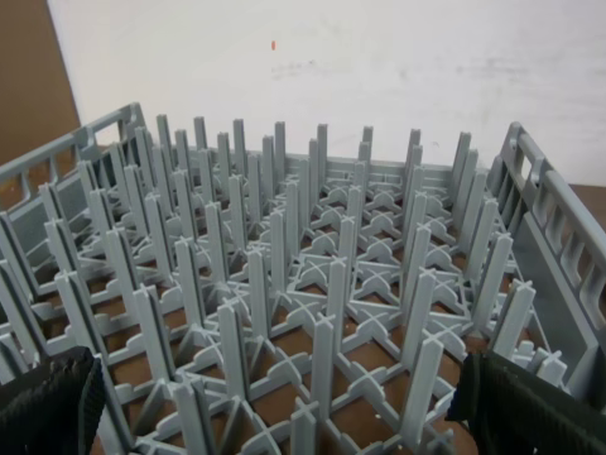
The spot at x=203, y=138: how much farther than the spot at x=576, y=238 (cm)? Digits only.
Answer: 23.6
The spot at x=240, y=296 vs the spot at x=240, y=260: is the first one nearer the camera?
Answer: Yes
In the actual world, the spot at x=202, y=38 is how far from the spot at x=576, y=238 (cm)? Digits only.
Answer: 50.6
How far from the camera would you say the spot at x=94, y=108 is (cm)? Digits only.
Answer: 65.2
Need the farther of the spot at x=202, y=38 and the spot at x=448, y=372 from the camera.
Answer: spot at x=202, y=38
